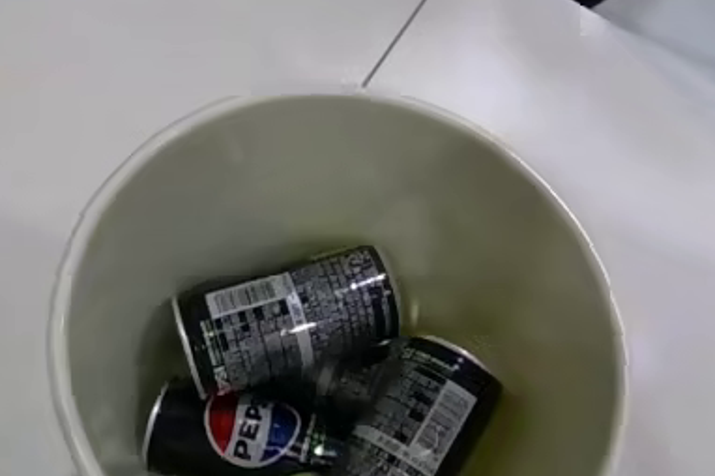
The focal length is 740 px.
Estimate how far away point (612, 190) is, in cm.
59.7
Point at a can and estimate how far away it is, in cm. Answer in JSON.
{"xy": [283, 312], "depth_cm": 34.7}
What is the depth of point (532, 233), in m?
0.316
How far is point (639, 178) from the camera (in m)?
0.607
